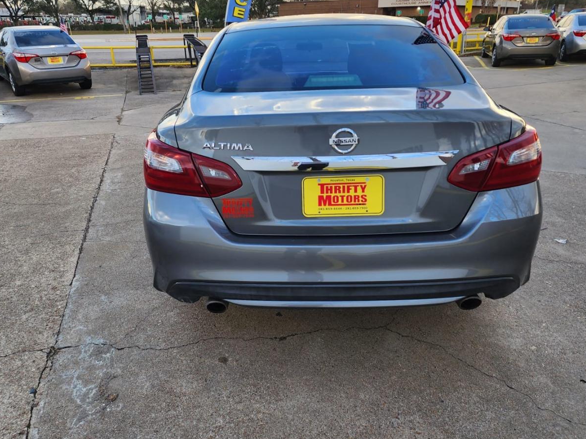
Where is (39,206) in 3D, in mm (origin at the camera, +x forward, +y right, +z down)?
(4677, -2434, -121)

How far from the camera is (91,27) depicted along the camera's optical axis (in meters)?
76.2

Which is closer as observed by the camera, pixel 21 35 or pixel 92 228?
pixel 92 228

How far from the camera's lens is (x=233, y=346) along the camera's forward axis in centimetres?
268

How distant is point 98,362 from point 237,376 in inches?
29.3

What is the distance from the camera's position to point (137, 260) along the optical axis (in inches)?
141

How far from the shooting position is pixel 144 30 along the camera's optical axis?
234 feet

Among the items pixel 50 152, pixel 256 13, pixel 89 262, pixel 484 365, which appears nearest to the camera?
pixel 484 365

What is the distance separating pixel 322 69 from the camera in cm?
282

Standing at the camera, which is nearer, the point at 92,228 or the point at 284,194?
the point at 284,194

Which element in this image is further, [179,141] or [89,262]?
[89,262]

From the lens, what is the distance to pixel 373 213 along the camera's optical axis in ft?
6.72

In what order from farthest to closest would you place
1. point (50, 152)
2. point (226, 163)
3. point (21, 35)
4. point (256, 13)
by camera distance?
point (256, 13)
point (21, 35)
point (50, 152)
point (226, 163)

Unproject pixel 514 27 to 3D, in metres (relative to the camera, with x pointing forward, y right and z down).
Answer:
(14.40, 6.49, -5.62)

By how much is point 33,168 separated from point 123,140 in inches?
62.7

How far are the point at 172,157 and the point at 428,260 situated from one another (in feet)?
3.85

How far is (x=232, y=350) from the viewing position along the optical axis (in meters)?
2.64

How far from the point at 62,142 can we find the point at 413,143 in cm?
656

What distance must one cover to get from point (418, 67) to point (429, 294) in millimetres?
1285

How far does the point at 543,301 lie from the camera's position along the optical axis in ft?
10.0

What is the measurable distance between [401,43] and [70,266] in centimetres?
272

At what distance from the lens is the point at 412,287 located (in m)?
2.10

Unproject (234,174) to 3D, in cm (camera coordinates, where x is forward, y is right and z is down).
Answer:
(203, -24, -19)
